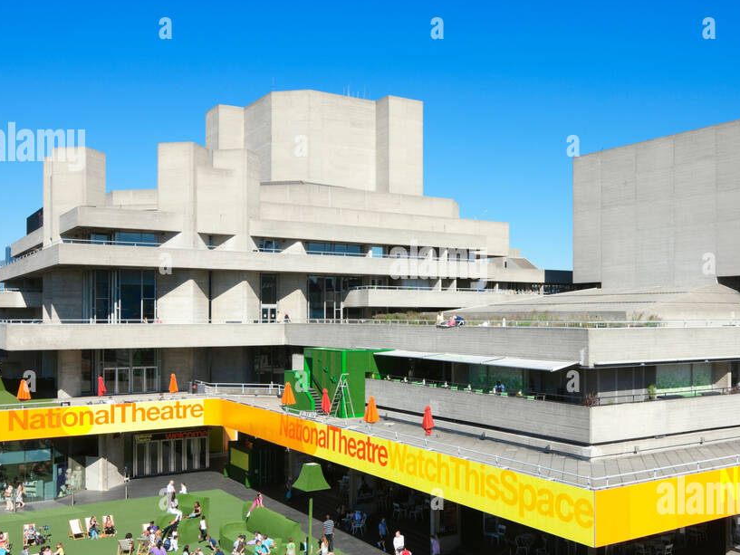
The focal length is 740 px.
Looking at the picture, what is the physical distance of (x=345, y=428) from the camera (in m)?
33.1

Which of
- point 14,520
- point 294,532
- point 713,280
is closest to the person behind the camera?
point 294,532

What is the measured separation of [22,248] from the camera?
63672mm

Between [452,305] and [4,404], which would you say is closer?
[4,404]

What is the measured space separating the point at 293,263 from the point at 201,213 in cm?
716

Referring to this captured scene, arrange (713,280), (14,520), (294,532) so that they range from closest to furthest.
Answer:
(294,532)
(14,520)
(713,280)

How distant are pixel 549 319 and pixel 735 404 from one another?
990 cm

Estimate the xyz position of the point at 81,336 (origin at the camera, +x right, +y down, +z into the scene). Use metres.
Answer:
(-17.18, 3.58, 45.95)

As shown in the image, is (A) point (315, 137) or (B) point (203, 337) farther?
(A) point (315, 137)

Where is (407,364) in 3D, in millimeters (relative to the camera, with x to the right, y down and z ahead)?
(2127, 4919, 41444)

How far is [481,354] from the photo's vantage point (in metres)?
35.5

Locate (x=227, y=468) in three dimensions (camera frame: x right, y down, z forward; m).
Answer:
(-9.10, 12.35, 48.14)

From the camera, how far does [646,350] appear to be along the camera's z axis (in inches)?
1171

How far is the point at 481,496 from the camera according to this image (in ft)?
79.9

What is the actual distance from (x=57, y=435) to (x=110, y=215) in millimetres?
15198

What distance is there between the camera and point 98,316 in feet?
168

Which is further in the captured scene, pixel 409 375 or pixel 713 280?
pixel 713 280

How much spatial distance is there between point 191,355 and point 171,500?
14856 mm

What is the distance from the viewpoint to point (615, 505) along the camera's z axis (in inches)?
809

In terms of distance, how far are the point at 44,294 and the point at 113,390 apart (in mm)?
10344

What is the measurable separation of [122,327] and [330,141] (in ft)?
88.7

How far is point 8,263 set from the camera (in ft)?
216

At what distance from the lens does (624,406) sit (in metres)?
28.4
